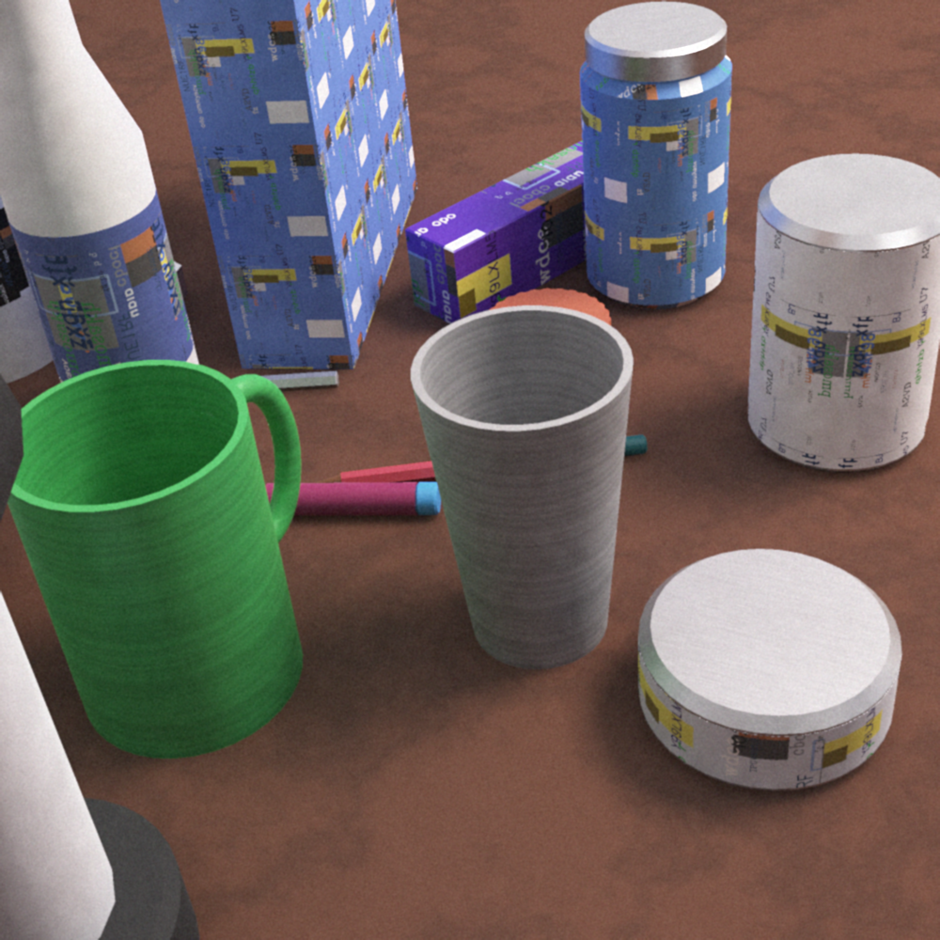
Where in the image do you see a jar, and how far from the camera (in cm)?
[655, 152], 62.3 cm

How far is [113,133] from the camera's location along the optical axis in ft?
1.758

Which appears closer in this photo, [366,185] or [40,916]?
[40,916]

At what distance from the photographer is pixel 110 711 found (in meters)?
0.471

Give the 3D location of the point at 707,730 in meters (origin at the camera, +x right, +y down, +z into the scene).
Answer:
(0.075, 0.082, 0.436)

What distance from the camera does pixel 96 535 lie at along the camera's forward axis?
416 mm

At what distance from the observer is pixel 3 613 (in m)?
0.331

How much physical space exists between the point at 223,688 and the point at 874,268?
0.906 feet

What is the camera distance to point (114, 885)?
15.65 inches

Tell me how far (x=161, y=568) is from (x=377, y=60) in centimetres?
36.1

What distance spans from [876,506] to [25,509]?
1.063 feet

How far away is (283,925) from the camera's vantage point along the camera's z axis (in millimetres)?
423

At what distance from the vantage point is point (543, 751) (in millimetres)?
468

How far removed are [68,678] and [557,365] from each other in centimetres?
21.5

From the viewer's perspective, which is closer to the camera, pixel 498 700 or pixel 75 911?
pixel 75 911

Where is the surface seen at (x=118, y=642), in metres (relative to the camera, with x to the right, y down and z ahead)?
(-0.113, 0.055, 0.445)

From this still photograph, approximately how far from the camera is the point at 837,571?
47.4 centimetres

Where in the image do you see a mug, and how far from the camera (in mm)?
[169, 561], 428 mm

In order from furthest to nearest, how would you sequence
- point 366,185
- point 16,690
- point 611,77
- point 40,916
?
point 366,185 → point 611,77 → point 40,916 → point 16,690
